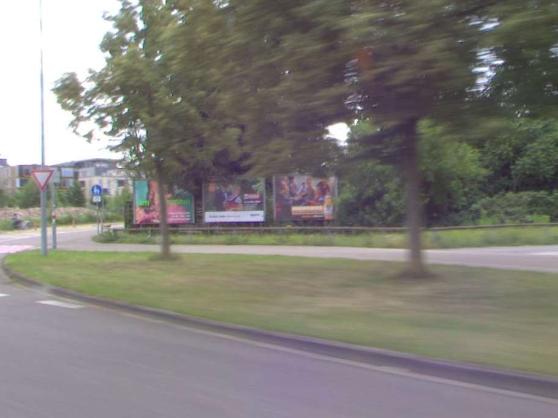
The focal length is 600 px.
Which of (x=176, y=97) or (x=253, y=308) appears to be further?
(x=176, y=97)

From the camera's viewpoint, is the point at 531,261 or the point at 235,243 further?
the point at 235,243

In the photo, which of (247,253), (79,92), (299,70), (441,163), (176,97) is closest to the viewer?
(299,70)

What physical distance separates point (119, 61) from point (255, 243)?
1105 centimetres

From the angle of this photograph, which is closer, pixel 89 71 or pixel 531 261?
pixel 531 261

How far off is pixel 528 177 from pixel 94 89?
95.1 feet

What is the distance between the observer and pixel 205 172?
36.0 m

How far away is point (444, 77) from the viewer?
878 cm

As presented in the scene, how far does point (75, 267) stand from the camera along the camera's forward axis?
15907mm

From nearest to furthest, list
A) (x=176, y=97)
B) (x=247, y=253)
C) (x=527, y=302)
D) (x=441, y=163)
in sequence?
1. (x=527, y=302)
2. (x=176, y=97)
3. (x=247, y=253)
4. (x=441, y=163)

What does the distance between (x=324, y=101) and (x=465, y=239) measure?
14.6 meters

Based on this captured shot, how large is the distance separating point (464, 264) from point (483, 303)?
5.75 meters

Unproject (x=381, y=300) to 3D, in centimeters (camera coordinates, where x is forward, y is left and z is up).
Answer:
(1025, -177, -152)

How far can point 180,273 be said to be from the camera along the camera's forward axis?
48.7 ft

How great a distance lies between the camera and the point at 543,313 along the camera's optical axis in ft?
29.0

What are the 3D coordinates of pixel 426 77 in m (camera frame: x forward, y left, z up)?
(8.76, -2.19, 1.88)

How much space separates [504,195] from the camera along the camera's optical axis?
37.1 metres

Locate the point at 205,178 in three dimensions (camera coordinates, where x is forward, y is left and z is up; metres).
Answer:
(36.11, 4.26, 1.73)

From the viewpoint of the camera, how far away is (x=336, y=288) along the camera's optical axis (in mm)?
11840

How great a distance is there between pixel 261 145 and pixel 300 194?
20.4m

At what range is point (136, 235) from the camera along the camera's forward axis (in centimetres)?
3083

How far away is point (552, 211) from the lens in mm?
33148

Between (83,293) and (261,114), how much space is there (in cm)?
506
